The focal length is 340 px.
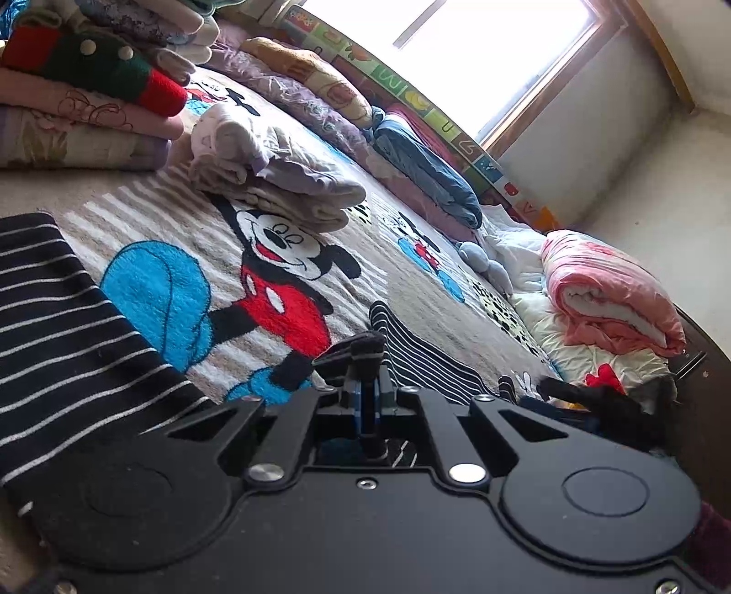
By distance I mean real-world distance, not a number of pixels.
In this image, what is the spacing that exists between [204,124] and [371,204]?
1.574ft

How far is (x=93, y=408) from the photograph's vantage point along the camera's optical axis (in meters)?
0.10

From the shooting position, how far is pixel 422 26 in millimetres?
1303

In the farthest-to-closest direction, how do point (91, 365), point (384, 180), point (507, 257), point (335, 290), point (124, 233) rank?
point (507, 257) > point (384, 180) > point (335, 290) > point (124, 233) > point (91, 365)

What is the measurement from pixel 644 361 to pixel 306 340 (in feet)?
3.52

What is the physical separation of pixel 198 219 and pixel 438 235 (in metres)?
0.97

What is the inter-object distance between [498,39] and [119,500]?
80.26 inches

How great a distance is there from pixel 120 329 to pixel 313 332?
0.15m

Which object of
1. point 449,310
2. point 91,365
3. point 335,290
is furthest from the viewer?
point 449,310

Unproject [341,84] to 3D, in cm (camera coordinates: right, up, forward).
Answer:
(-9.8, 77.0, 108.0)

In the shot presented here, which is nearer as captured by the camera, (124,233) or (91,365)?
(91,365)

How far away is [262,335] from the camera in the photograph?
21.7cm

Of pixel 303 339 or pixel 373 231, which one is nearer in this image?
pixel 303 339

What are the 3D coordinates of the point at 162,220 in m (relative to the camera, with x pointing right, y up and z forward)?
(-0.160, 0.057, 0.227)

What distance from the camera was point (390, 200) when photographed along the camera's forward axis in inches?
38.67

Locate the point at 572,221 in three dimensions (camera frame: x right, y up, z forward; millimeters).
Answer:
(1262, 446, 1794)

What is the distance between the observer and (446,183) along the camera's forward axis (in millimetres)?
1216

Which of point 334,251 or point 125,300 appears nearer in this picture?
point 125,300

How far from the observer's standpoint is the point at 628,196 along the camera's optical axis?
59.64 inches

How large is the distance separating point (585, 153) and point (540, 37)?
735 mm

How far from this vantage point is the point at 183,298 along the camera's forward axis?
0.19 meters

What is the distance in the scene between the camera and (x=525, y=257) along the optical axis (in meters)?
1.27

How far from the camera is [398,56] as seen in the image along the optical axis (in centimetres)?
138.5
